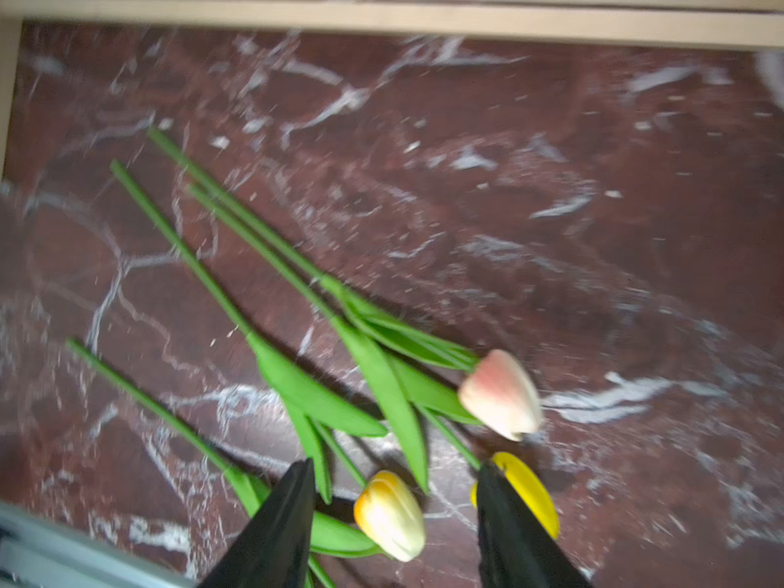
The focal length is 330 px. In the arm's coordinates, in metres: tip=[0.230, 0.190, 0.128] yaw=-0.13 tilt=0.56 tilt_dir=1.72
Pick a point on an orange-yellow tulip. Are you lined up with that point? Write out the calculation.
Orange-yellow tulip: at (387, 513)
Going straight down, the gripper lands at: (422, 392)
Offset right in the picture ≈ -0.019 m
Offset up in the picture ≈ -0.062 m
Picture right, in the arm's axes = (cos(yaw), sin(yaw)) = (cos(-0.13), sin(-0.13)) = (0.992, -0.130)
Picture up, in the arm's axes = (-sin(yaw), cos(yaw)) = (0.130, 0.992)
Move = offset right * picture right + offset up * picture up = -0.019 * (0.992, -0.130) + (-0.062) * (0.130, 0.992) = (-0.027, -0.059) m
New position = tip + move = (0.230, 0.190) + (-0.027, -0.059) = (0.203, 0.131) m
Length of the move = sqrt((-0.027)^2 + (-0.059)^2) = 0.065 m
Lined up (within 0.02 m)? 0.065 >= 0.02, so no
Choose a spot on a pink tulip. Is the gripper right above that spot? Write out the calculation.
Pink tulip: at (498, 395)
Going straight down, the gripper lands at: (422, 392)
Offset right in the picture ≈ 0.042 m
Offset up in the picture ≈ 0.003 m
Picture right, in the arm's axes = (cos(yaw), sin(yaw)) = (cos(-0.13), sin(-0.13)) = (0.992, -0.130)
Picture up, in the arm's axes = (-sin(yaw), cos(yaw)) = (0.130, 0.992)
Move = offset right * picture right + offset up * picture up = 0.042 * (0.992, -0.130) + 0.003 * (0.130, 0.992) = (0.042, -0.002) m
New position = tip + move = (0.230, 0.190) + (0.042, -0.002) = (0.272, 0.188) m
Length of the move = sqrt(0.042^2 + (-0.002)^2) = 0.042 m
Lined up (within 0.02 m)? 0.042 >= 0.02, so no
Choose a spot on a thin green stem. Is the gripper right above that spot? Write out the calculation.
Thin green stem: at (446, 431)
Going straight down, the gripper lands at: (422, 392)
Offset right in the picture ≈ 0.014 m
Offset up in the picture ≈ -0.023 m
Picture right, in the arm's axes = (cos(yaw), sin(yaw)) = (cos(-0.13), sin(-0.13)) = (0.992, -0.130)
Picture up, in the arm's axes = (-sin(yaw), cos(yaw)) = (0.130, 0.992)
Move = offset right * picture right + offset up * picture up = 0.014 * (0.992, -0.130) + (-0.023) * (0.130, 0.992) = (0.011, -0.025) m
New position = tip + move = (0.230, 0.190) + (0.011, -0.025) = (0.241, 0.165) m
Length of the move = sqrt(0.011^2 + (-0.025)^2) = 0.027 m
Lined up (within 0.02 m)? 0.027 >= 0.02, so no
